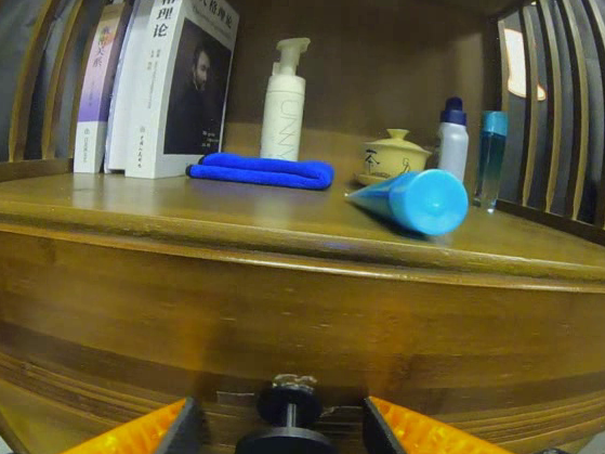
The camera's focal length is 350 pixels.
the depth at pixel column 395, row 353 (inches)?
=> Maybe 5.2 inches.
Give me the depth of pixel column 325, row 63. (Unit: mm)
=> Depth: 465 millimetres.
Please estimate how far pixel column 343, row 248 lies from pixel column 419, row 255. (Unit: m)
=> Somewhere around 0.030 metres.
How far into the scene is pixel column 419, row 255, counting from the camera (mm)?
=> It's roughly 134 millimetres from the lens.
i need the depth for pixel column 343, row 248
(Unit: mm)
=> I'd estimate 133 millimetres.
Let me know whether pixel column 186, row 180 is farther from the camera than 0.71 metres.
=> No
